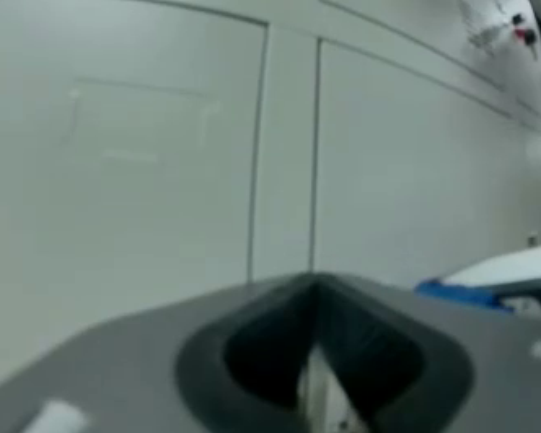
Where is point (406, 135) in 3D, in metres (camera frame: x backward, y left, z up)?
(-0.138, -0.088, 0.050)

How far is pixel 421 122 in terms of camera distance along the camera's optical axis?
14.1 centimetres

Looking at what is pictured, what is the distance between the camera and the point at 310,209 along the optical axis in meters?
0.124

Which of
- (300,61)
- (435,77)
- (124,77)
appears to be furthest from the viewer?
(435,77)

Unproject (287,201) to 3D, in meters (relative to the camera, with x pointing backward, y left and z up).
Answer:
(-0.120, -0.008, 0.007)

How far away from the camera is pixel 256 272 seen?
0.120 m

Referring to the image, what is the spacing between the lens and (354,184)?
0.130 meters

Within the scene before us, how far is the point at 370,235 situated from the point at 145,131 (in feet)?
0.417

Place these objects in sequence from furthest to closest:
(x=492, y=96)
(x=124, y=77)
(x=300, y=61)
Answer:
(x=492, y=96) → (x=300, y=61) → (x=124, y=77)

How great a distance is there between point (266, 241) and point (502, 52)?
1.197 feet

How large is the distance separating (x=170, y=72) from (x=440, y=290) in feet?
0.575

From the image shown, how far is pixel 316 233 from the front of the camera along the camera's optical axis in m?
0.126

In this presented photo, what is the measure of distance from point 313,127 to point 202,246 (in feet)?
0.259

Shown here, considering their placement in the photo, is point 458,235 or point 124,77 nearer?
point 124,77

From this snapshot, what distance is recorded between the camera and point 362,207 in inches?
5.23

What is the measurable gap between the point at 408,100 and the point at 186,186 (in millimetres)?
148

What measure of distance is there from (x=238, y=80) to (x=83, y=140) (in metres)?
0.075

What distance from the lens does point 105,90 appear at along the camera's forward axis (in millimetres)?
91

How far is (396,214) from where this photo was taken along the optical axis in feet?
0.461

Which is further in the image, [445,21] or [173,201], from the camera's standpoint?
[445,21]

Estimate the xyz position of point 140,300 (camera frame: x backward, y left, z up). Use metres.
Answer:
(-0.107, 0.057, -0.038)

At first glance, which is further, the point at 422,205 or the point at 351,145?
the point at 422,205

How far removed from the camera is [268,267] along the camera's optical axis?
12.1cm
